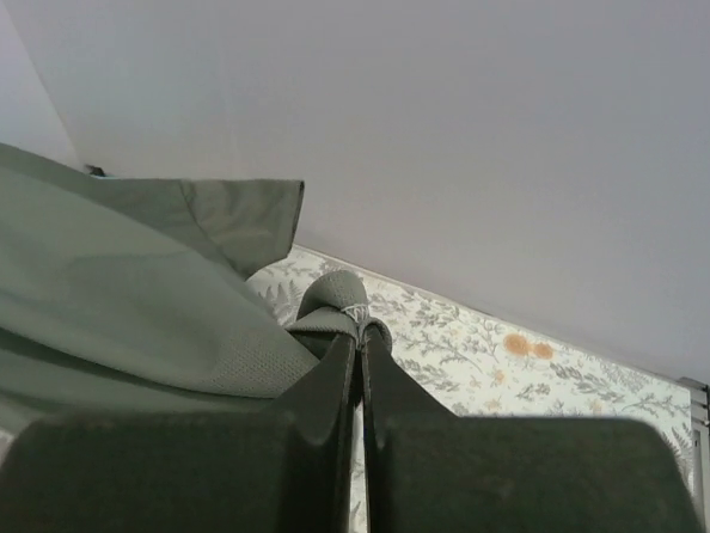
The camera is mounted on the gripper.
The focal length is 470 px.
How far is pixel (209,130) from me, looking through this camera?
Somewhere near 0.769 metres.
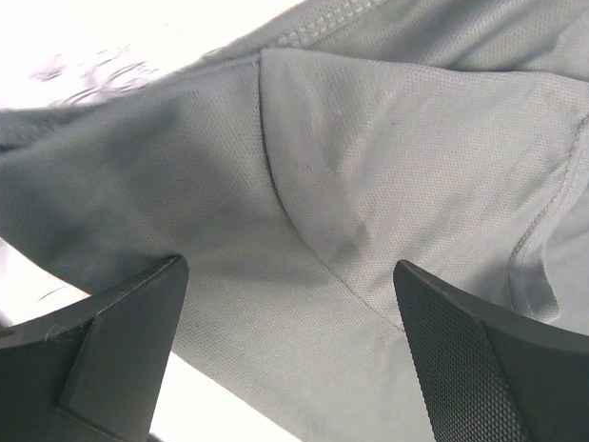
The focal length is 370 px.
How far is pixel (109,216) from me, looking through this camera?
Somewhere near 0.134 metres.
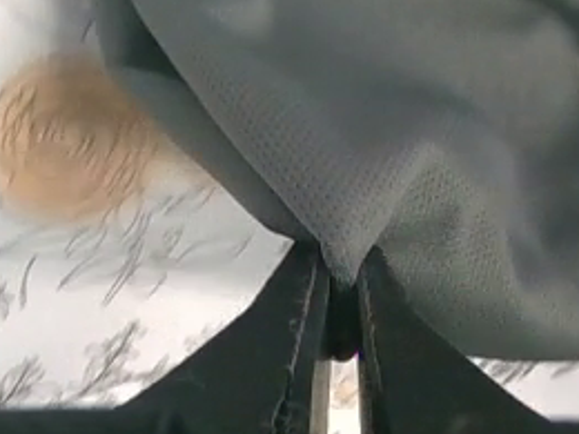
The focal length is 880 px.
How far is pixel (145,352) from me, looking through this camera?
Somewhere near 0.233 metres.
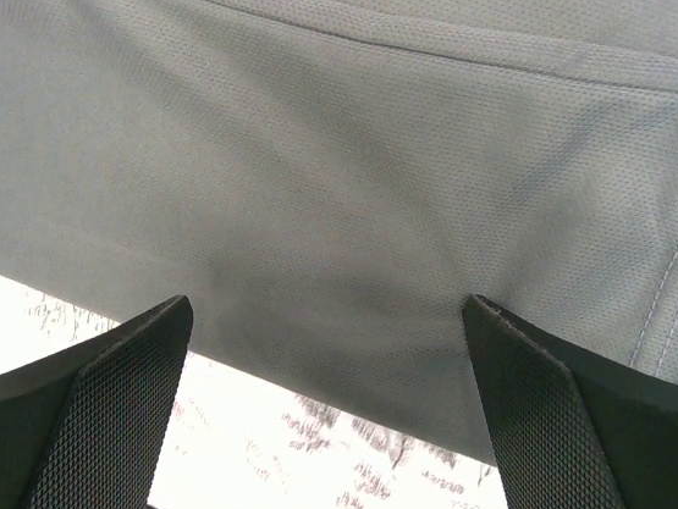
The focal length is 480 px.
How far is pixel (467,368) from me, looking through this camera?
Somewhere near 0.161 metres.
